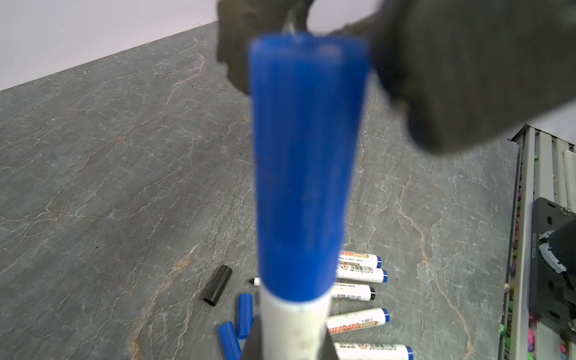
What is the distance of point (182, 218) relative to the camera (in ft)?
0.983

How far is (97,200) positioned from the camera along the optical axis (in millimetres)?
298

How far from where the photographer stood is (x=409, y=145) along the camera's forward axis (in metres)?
0.446

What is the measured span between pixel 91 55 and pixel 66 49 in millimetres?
37

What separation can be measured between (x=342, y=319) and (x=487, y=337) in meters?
0.151

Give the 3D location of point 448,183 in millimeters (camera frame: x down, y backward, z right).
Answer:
(5, -401, 239)

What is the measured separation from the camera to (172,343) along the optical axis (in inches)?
8.78

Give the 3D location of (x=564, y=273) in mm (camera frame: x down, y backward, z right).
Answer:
(102, -314, 322)

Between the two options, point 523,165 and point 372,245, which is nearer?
point 372,245

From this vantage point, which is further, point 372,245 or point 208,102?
point 208,102

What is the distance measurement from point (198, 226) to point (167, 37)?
46.3 cm

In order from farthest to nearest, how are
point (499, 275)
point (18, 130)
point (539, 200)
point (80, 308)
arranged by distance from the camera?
point (539, 200) → point (18, 130) → point (499, 275) → point (80, 308)

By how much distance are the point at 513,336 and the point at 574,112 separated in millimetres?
475

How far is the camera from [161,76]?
1.557ft

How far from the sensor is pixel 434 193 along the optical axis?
38.4cm

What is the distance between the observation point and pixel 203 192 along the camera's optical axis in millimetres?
327

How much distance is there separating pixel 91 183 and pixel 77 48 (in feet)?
0.946

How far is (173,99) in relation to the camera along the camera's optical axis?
0.437m

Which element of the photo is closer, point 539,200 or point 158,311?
point 158,311

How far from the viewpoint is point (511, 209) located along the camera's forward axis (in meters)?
0.387

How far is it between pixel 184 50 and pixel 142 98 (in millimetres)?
174

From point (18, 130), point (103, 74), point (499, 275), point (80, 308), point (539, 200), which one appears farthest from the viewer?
point (103, 74)

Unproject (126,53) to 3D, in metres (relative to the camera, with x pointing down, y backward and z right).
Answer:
(-0.228, -0.508, -0.312)
